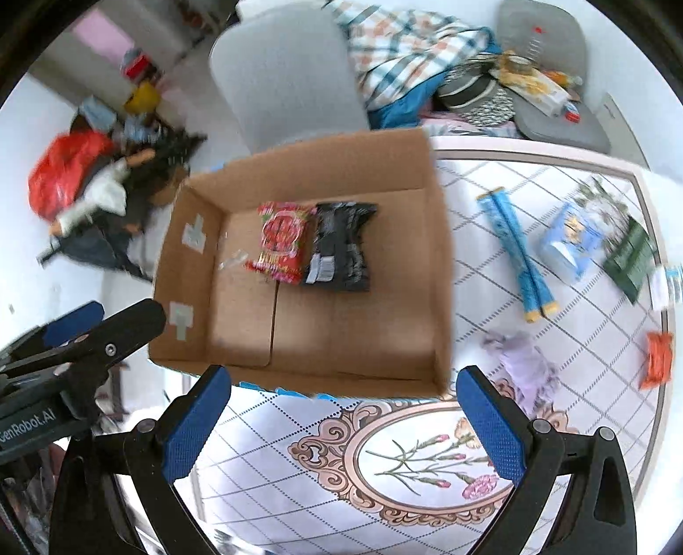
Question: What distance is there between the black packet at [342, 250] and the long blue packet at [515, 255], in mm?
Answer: 212

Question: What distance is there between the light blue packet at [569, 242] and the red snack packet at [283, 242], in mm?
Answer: 373

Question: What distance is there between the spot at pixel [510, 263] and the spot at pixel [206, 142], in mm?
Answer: 2057

